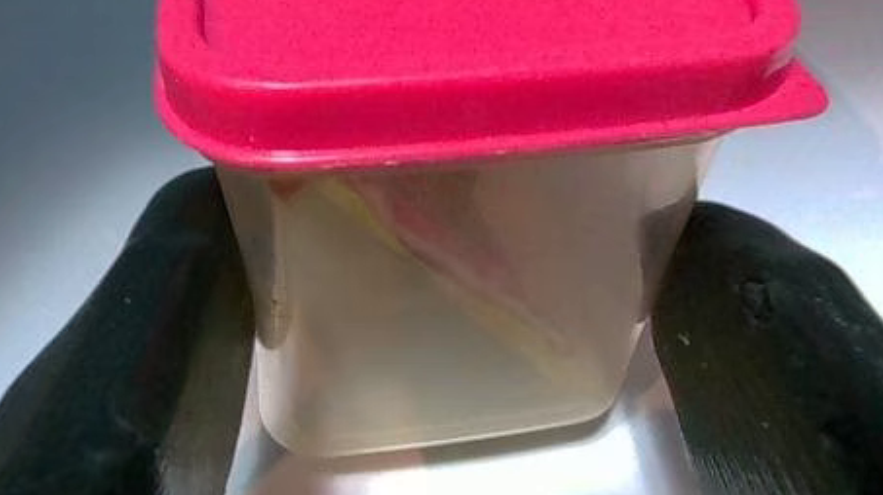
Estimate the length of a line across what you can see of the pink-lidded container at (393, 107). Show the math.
Actual span ≈ 5.8 cm
Opposite edges: (176, 132), (796, 61)
Span in the image = √((796 − 176)² + (132 − 61)²) = 624 px
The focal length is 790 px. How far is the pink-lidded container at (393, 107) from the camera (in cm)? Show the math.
Depth = focal length × actual span / span in the image = 790 × 5.8 / 624 = 7.3 cm
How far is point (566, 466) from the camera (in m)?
0.106
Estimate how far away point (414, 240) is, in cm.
8.5
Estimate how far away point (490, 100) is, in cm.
7.0
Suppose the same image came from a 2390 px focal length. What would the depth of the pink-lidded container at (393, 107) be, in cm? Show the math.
Depth = focal length × actual span / span in the image = 2390 × 5.8 / 624 = 22.2 cm
